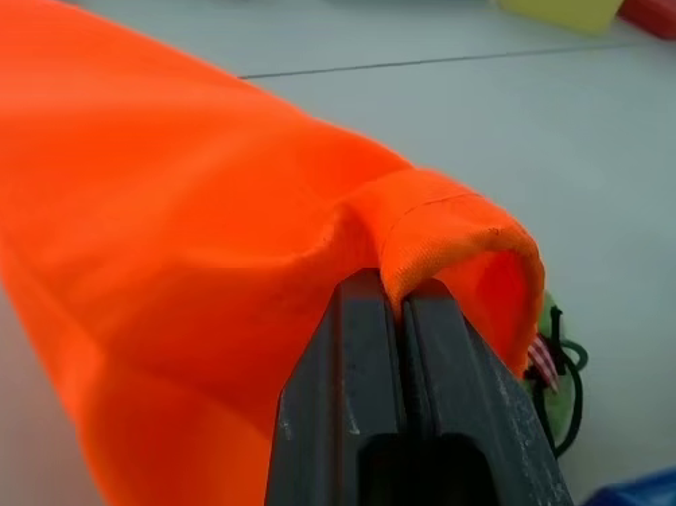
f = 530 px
From the viewpoint of this photo, pixel (38, 463) is 12.8 cm away.
Comparing pixel (41, 295) with pixel (647, 50), the nearer to the camera is pixel (41, 295).
The photo places pixel (391, 267) at a depth of 8.0 cm.
